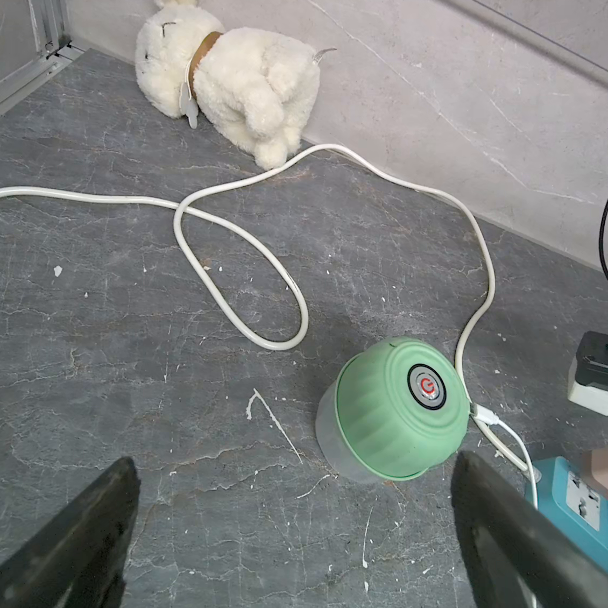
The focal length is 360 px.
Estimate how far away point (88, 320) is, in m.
0.308
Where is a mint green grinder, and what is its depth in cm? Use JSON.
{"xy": [393, 414], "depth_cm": 22.8}
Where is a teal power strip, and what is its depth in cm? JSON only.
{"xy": [572, 506], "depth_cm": 32.3}
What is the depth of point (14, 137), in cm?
38.6
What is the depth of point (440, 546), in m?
0.299
